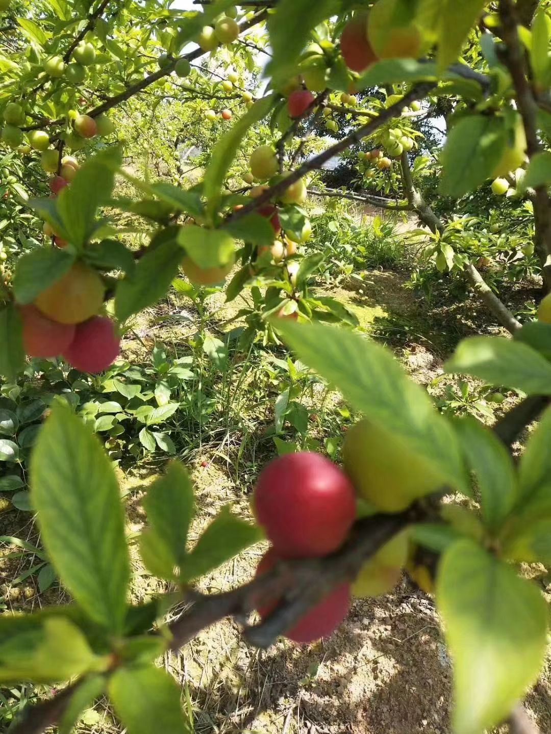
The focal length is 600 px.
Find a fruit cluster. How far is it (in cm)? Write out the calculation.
Location: (330, 515)
Edge pixels: (285, 633), (385, 431)
Size in the image = sqrt((385 - 285)^2 + (633 - 431)^2) = 225 px
True size: about 7.1 cm
Depth = focal length * true size / size in the image = 600 * 7.1 / 225 = 18.9 cm
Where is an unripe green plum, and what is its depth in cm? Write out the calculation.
Location: (386, 468)
Edge pixels: (345, 437), (422, 496)
Size in the image = sqrt((422 - 345)^2 + (496 - 437)^2) = 97 px
True size: about 3.0 cm
Depth = focal length * true size / size in the image = 600 * 3.0 / 97 = 18.6 cm
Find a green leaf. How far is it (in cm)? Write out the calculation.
Location: (81, 517)
Edge pixels: (55, 407), (115, 632)
Size in the image = sqrt((115 - 55)^2 + (632 - 407)^2) = 233 px
True size: about 6.5 cm
Depth = focal length * true size / size in the image = 600 * 6.5 / 233 = 16.7 cm
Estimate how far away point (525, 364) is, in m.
0.186
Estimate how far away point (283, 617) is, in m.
0.154
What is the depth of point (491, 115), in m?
0.264
